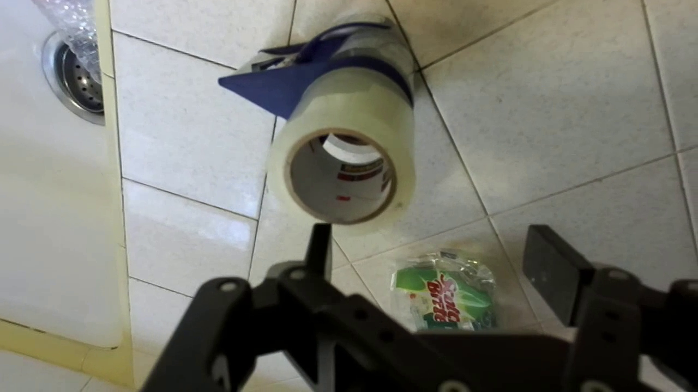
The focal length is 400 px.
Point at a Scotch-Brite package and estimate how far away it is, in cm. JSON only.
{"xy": [442, 285], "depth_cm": 27.5}
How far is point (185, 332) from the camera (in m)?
0.09
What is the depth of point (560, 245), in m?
0.14
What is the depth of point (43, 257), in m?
0.50
